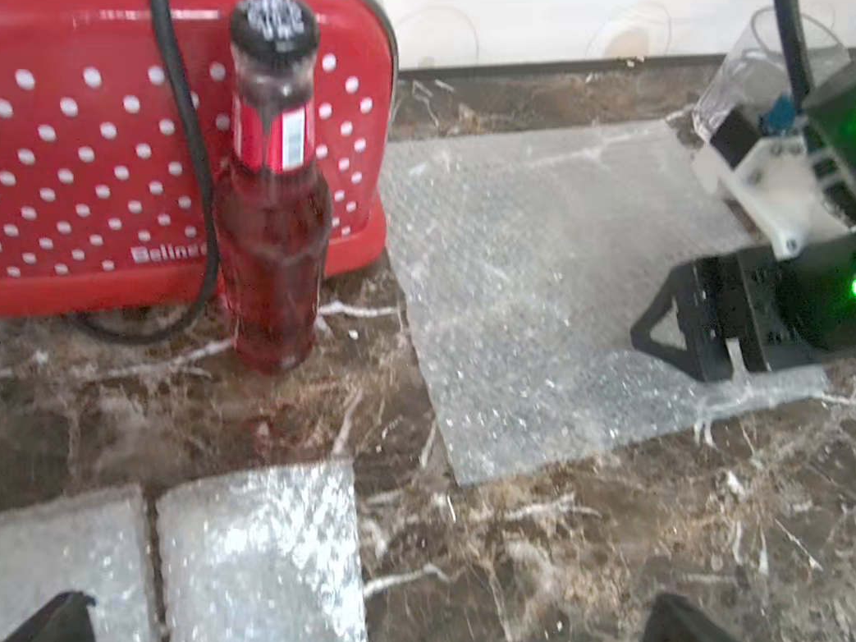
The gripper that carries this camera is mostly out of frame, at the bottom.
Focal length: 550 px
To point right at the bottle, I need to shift 37 mm left and 29 mm up.
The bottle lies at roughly 216 mm from the camera.
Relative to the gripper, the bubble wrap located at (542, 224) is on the right.
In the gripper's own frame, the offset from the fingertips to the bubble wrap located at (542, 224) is 137 mm right, 51 mm down and 355 mm forward.
